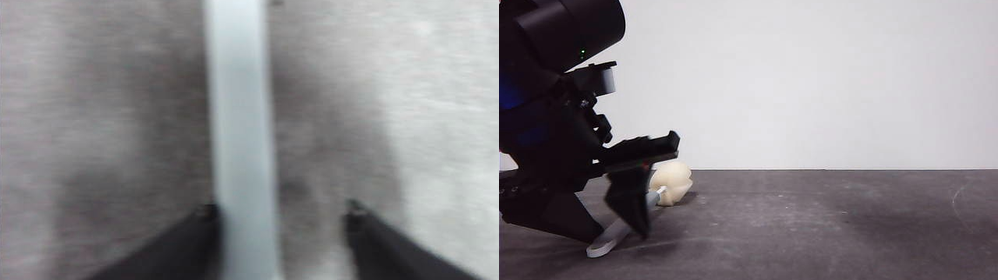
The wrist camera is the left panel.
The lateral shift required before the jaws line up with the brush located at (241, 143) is 13 mm left.
